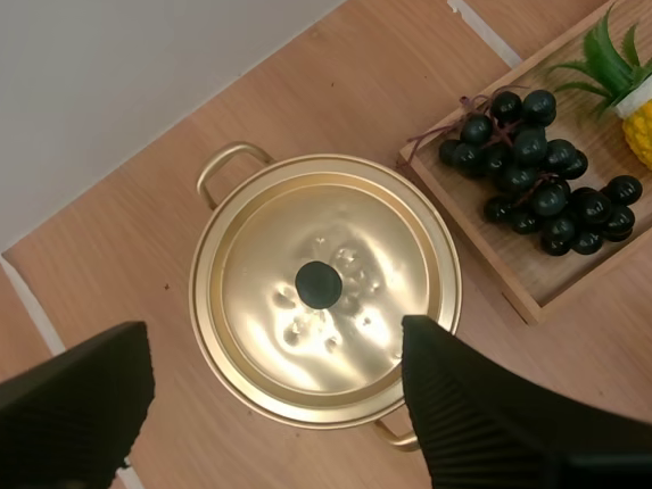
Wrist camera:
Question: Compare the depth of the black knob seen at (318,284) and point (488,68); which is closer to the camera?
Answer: black knob seen at (318,284)

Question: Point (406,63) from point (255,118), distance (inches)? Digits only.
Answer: 5.4

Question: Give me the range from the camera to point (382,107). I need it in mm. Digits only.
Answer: 371

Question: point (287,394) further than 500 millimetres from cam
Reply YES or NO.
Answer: NO

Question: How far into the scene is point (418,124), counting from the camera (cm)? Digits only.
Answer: 36.5

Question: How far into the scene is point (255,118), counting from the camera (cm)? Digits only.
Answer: 38.2

